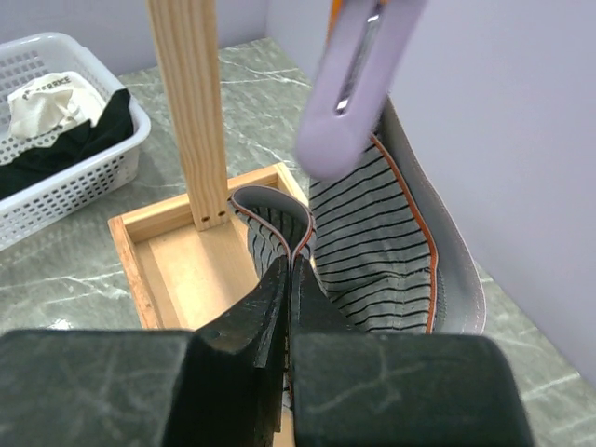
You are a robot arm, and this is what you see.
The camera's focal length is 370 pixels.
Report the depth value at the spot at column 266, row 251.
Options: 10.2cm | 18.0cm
18.0cm
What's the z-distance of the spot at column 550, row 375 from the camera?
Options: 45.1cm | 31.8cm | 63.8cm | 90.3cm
45.1cm
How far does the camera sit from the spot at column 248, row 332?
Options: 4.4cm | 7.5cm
7.5cm
